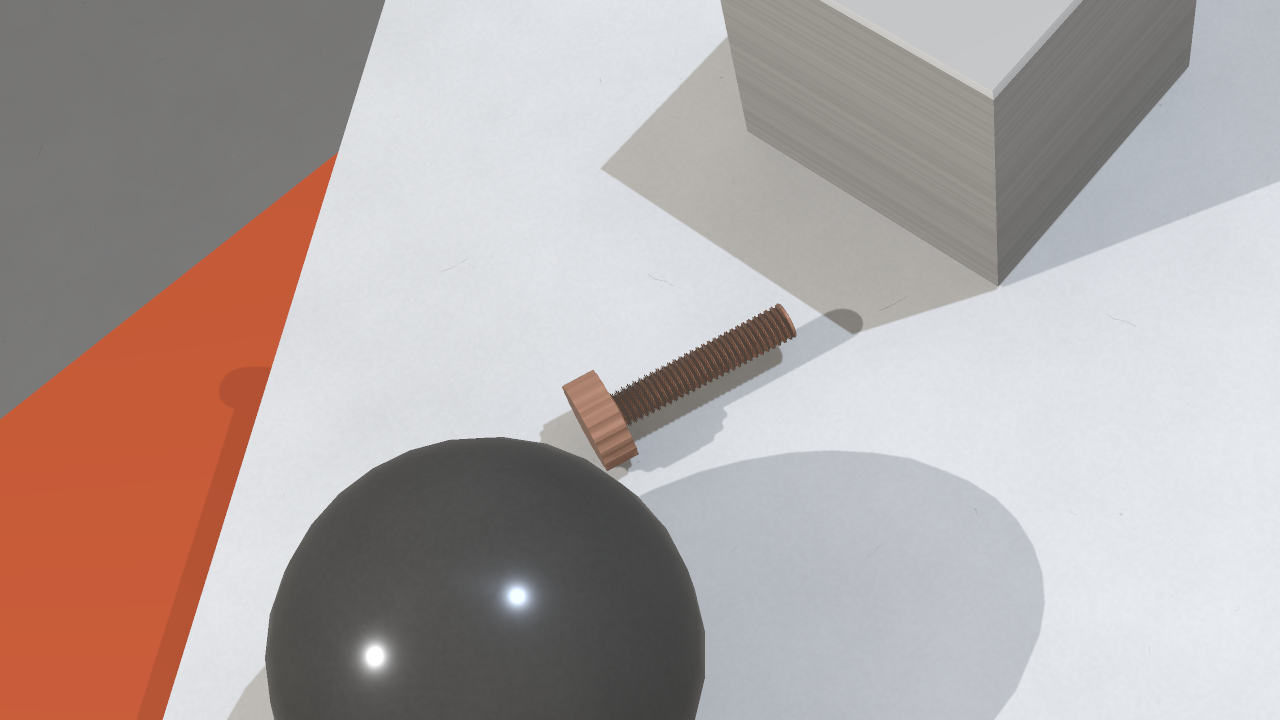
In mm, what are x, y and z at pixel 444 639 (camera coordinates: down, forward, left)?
(33, 240, 23)

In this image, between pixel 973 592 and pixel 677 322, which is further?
pixel 677 322

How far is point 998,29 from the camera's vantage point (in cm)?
27.6

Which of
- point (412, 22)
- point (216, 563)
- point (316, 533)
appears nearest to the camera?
point (316, 533)

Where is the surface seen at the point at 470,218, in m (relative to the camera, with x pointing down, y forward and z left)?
(-0.023, 0.336, 0.028)

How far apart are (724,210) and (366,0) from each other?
1482 millimetres

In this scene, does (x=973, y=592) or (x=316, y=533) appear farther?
(x=973, y=592)

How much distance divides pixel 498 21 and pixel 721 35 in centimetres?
3.9

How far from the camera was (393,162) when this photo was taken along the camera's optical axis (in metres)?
0.344

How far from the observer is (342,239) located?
338 millimetres

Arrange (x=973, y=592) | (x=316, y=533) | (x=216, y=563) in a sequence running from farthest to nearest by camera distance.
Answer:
(x=216, y=563), (x=973, y=592), (x=316, y=533)

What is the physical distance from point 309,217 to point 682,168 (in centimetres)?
39.2

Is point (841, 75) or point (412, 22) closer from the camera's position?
point (841, 75)

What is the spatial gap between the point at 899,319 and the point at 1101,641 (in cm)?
5.9

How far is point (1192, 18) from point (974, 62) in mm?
59

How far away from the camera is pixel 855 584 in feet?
0.967

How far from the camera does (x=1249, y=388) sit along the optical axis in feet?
0.982

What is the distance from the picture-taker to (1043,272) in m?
0.314

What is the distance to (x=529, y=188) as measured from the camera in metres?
0.337

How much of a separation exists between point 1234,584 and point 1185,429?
0.025m

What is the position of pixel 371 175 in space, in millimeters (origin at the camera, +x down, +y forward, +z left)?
(-31, 344, 45)

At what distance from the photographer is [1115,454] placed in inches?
11.72

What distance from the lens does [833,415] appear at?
1.011 feet
